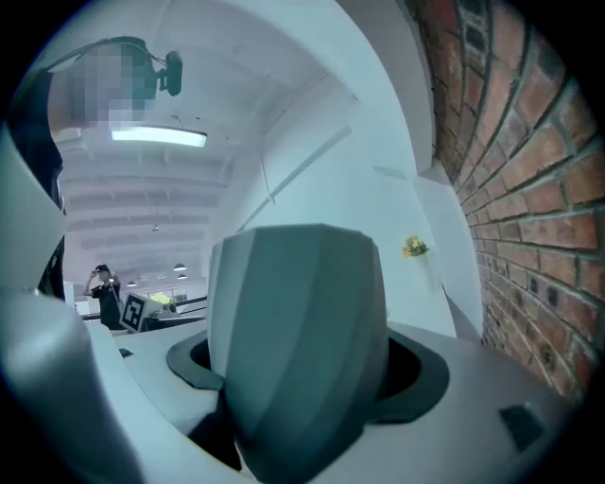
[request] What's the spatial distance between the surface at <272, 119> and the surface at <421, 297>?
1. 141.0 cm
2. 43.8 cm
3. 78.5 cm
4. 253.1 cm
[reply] 4. 253.1 cm
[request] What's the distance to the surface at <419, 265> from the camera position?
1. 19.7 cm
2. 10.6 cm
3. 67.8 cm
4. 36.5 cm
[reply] 3. 67.8 cm
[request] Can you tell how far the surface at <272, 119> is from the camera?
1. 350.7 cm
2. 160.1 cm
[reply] 2. 160.1 cm
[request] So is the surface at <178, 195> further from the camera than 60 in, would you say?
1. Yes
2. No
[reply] 1. Yes
